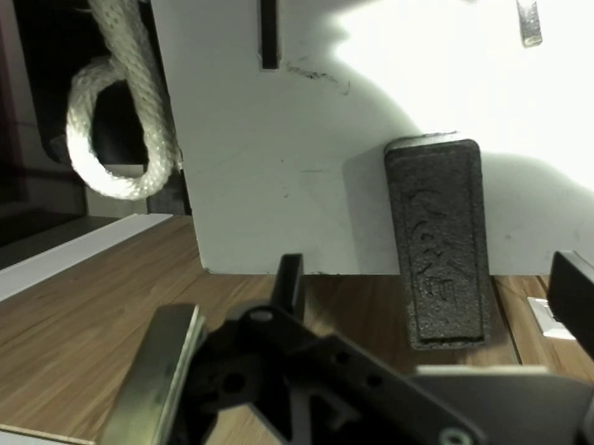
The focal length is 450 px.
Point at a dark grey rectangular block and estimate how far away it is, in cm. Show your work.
Pixel: (438, 241)
Endpoints: (430, 136), (447, 348)
Size in pixels = √((447 - 430)² + (348 - 136)²) = 213 px
Real size ≈ 12.9 cm
Depth = focal length × real size / size in pixels = 450 × 12.9 / 213 = 27.3 cm
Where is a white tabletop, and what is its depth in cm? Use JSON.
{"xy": [274, 185], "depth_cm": 29.1}
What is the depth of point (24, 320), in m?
0.762
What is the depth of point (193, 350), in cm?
9.9
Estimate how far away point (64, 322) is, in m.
0.757
